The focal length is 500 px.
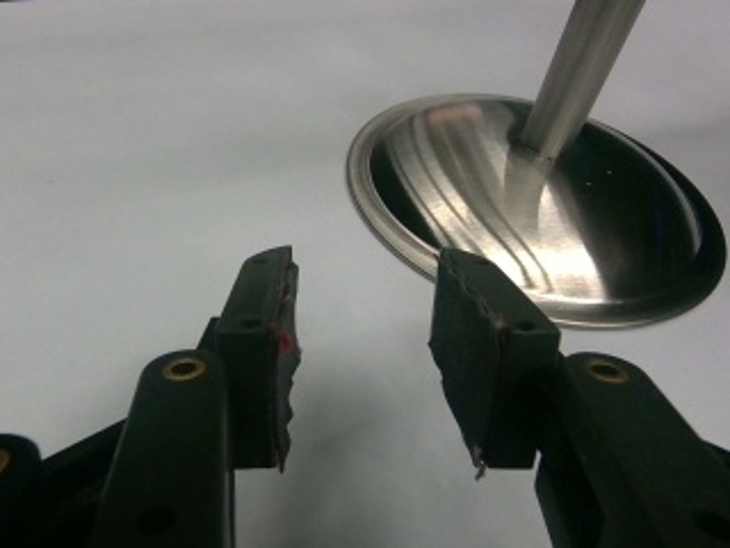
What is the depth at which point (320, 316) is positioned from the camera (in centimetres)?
15.2

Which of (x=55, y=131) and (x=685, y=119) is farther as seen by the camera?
(x=685, y=119)

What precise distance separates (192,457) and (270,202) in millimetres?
142

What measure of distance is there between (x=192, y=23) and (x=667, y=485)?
0.324m

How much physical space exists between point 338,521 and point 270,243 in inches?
3.68

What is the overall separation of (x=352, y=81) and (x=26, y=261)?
179 mm

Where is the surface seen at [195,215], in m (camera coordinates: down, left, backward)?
(-0.021, 0.062, -0.176)

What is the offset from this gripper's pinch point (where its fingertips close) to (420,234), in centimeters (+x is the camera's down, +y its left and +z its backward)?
(-1.6, -2.0, -6.4)

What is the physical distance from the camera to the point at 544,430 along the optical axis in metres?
0.075

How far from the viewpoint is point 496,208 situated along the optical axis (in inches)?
7.38

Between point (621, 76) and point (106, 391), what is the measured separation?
31.6cm

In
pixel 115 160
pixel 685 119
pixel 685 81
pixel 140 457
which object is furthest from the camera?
pixel 685 81

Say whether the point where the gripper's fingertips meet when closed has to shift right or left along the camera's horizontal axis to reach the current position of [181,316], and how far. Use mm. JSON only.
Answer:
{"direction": "left", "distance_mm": 55}

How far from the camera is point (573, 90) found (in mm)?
176

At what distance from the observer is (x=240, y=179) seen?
19.4 cm

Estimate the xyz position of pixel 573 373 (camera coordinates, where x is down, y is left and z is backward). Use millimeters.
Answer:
(14, -28, -70)

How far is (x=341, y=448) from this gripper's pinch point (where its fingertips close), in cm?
4.4

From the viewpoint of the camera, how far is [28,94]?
219 mm

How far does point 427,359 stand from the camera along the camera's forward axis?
146mm

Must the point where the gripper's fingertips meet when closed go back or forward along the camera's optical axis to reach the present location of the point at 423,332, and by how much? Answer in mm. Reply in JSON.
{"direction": "forward", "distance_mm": 41}

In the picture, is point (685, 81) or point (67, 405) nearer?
point (67, 405)

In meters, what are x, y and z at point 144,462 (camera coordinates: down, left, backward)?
(0.020, 0.024, -0.052)

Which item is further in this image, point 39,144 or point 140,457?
point 39,144

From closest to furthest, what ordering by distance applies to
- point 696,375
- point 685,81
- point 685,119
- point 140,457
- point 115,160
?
point 140,457
point 696,375
point 115,160
point 685,119
point 685,81

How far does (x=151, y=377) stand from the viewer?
0.218ft

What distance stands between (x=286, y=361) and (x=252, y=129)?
163 millimetres

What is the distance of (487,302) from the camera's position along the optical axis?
82 mm
